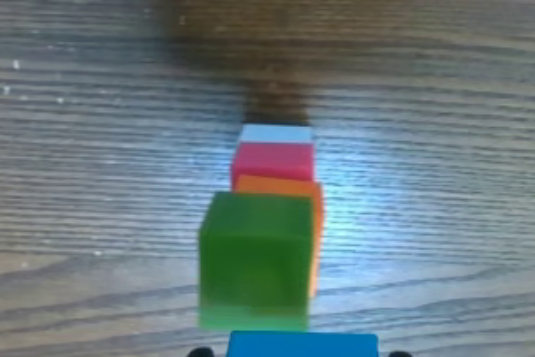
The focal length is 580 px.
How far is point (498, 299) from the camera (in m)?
0.249
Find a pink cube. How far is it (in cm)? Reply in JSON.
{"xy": [266, 159], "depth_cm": 18.7}
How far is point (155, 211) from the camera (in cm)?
23.6
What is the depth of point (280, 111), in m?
0.222
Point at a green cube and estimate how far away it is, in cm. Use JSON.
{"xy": [257, 227], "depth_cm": 14.3}
